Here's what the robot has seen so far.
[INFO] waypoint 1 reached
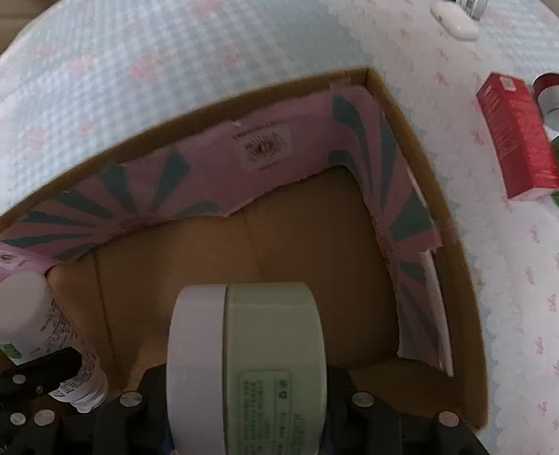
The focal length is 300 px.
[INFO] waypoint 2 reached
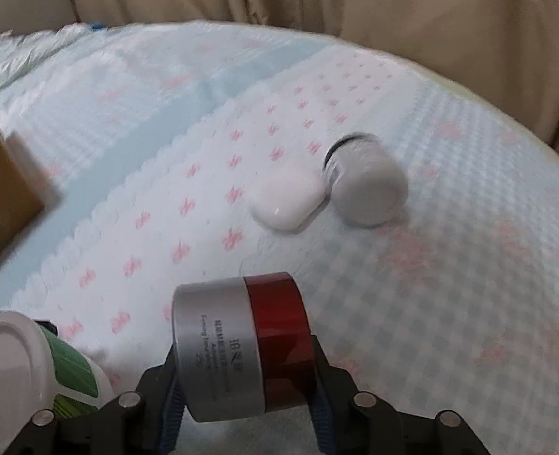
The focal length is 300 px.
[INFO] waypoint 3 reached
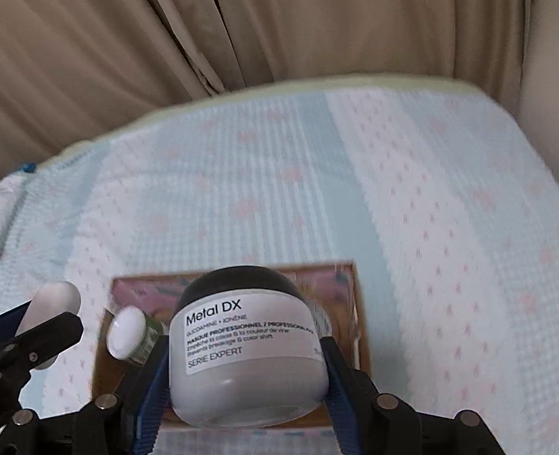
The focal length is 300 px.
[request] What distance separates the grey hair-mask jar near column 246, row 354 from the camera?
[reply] 3.0 inches
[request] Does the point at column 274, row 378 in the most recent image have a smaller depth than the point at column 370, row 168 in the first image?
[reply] Yes
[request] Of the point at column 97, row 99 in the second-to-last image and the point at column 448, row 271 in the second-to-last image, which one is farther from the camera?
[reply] The point at column 97, row 99 in the second-to-last image
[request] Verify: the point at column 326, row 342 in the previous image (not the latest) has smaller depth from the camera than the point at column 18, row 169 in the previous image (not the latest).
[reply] Yes
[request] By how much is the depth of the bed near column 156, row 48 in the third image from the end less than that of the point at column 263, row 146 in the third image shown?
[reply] 12.9 inches
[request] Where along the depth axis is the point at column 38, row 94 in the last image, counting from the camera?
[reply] 25.4 inches
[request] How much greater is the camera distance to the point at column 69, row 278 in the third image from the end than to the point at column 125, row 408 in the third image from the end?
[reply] 5.4 inches
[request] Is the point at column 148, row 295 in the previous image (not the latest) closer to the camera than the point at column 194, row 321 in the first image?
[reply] No
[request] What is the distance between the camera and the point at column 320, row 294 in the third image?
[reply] 14.0 inches
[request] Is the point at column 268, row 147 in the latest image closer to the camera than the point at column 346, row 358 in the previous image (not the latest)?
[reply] No
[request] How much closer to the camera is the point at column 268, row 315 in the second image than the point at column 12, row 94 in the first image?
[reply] 7.6 inches
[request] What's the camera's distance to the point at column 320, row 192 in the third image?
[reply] 19.4 inches
